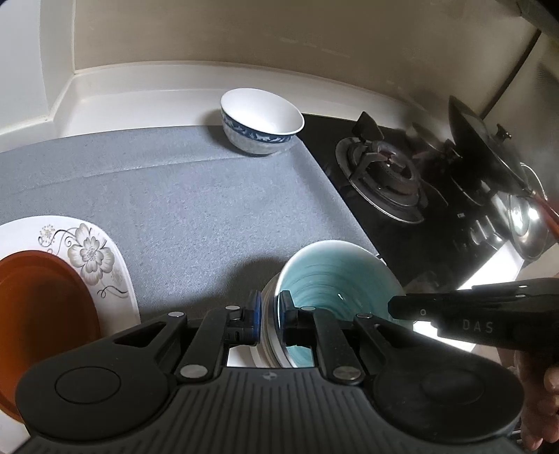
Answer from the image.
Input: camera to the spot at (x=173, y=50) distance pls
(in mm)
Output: roughly 348 mm
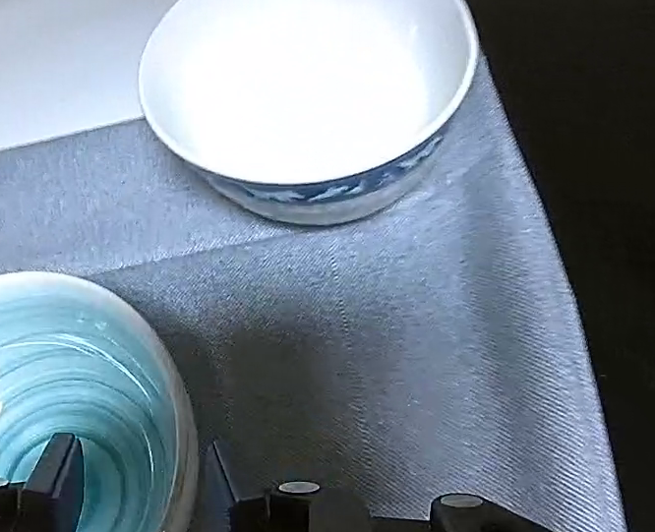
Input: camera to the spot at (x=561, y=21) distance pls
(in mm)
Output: roughly 320 mm
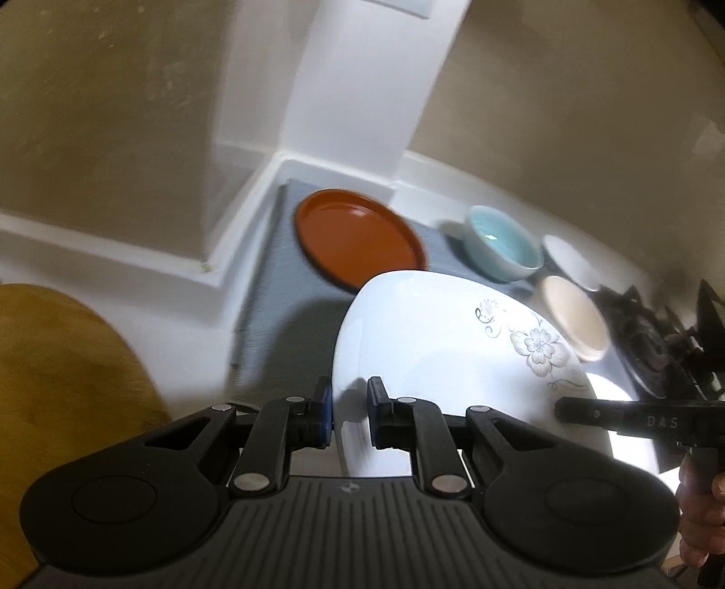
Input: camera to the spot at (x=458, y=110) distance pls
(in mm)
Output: roughly 465 mm
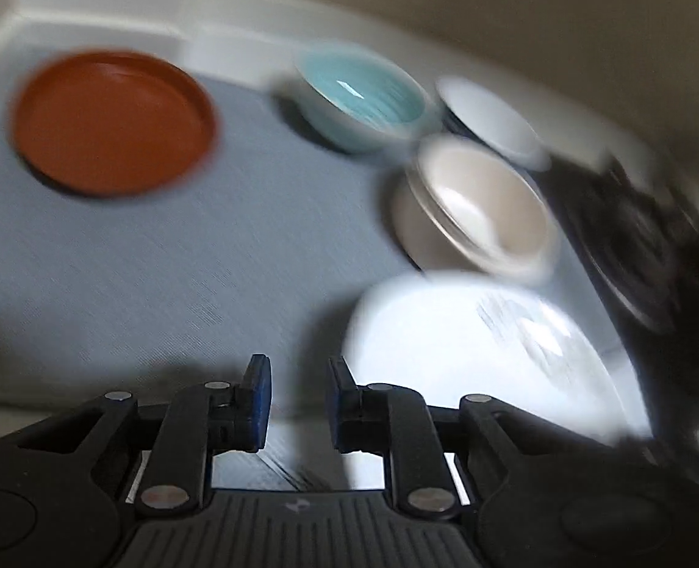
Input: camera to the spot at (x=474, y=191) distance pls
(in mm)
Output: roughly 380 mm
